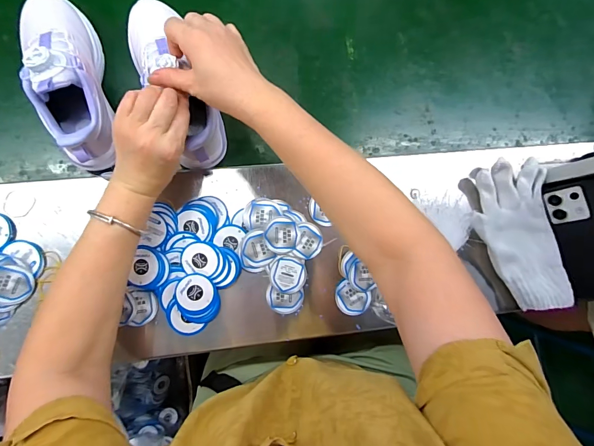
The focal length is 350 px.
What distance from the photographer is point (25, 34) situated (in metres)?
0.412

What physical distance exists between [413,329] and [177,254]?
11.25 inches

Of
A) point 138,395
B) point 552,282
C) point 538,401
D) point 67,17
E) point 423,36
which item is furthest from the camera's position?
point 138,395

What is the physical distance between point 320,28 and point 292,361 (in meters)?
0.466

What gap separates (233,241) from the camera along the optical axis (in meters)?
0.440

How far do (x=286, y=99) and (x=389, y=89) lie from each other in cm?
25.5

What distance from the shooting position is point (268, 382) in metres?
0.372

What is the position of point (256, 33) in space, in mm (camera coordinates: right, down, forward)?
(-60, -270, 503)

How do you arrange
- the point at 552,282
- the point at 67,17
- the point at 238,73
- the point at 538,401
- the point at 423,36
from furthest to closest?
the point at 423,36 → the point at 552,282 → the point at 67,17 → the point at 238,73 → the point at 538,401

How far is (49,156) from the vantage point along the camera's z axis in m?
0.443

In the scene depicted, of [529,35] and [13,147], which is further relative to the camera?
[529,35]

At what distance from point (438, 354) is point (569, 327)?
3.292 feet

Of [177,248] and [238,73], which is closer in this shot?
[238,73]

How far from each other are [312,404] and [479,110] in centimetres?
48.9

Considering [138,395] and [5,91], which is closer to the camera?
[5,91]

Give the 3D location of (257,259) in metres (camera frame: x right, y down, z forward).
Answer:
(-0.053, 0.047, 0.443)

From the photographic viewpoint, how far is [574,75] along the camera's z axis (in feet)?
1.930

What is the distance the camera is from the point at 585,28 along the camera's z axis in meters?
0.604

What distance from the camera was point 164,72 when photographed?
36.1 cm

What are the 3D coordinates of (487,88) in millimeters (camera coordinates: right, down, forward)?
(291, -206, 559)

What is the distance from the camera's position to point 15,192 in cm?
41.1

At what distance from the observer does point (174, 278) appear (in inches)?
16.46

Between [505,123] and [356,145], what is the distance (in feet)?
0.784
